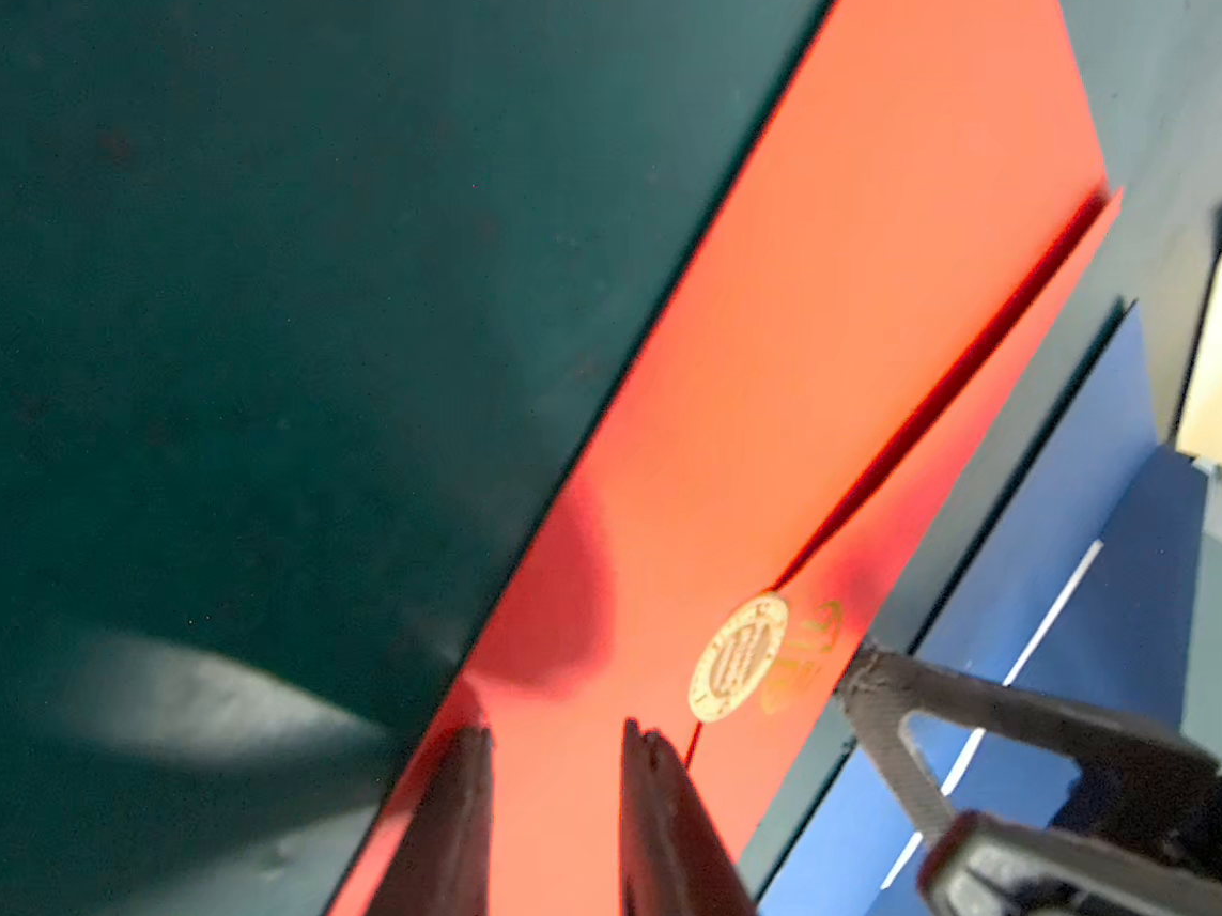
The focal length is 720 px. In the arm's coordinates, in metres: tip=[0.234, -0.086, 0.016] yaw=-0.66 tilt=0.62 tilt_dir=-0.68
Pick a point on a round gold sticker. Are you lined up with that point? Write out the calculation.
Round gold sticker: pixel (736, 661)
Where the gripper would land if it went straight down: (535, 728)
Gap right in the picture ≈ 0.042 m
Gap up in the picture ≈ -0.015 m, after correcting for the viewing angle (in raw pixels, the point is above the landing spot)
Picture right, in the arm's axes = (cos(yaw), sin(yaw)) = (cos(-0.66), sin(-0.66)) = (0.790, -0.613)
Picture up, in the arm's axes = (-sin(yaw), cos(yaw)) = (0.613, 0.790)
Move = gap right × picture right + gap up × picture up = 0.042 × (0.790, -0.613) + (-0.015) × (0.613, 0.790) = (0.024, -0.038) m
Target = tip + move = (0.234, -0.086) + (0.024, -0.038) = (0.258, -0.124) m
Distance to move = √(0.024² + (-0.038)²) = 0.045 m
Lined up (within 0.02 m)? 0.045 ≥ 0.02, so no
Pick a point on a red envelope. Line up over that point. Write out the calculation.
Red envelope: pixel (913, 219)
Where the gripper would land if it went straight down: (535, 728)
Gap right in the picture ≈ 0.072 m
Gap up in the picture ≈ 0.056 m
Picture right, in the arm's axes = (cos(yaw), sin(yaw)) = (cos(-0.66), sin(-0.66)) = (0.790, -0.613)
Picture up, in the arm's axes = (-sin(yaw), cos(yaw)) = (0.613, 0.790)
Move = gap right × picture right + gap up × picture up = 0.072 × (0.790, -0.613) + 0.056 × (0.613, 0.790) = (0.091, 0.000) m
Target = tip + move = (0.234, -0.086) + (0.091, 0.000) = (0.325, -0.086) m
Distance to move = √(0.091² + 0.000²) = 0.091 m
Lined up already (within 0.02 m)? 0.091 ≥ 0.02, so no
